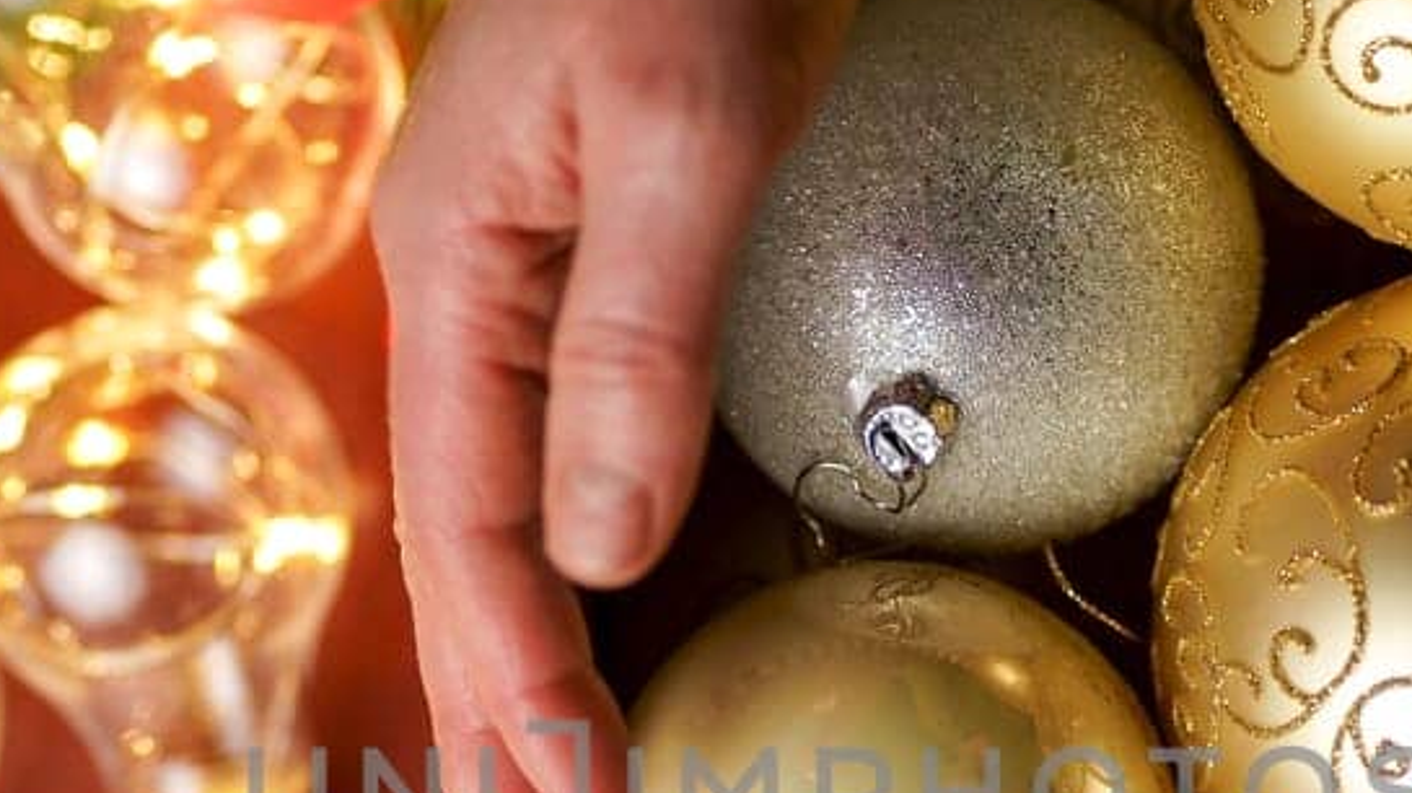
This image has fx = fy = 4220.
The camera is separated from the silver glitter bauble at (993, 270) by 54.1cm.
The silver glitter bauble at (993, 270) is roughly 7.4cm across.
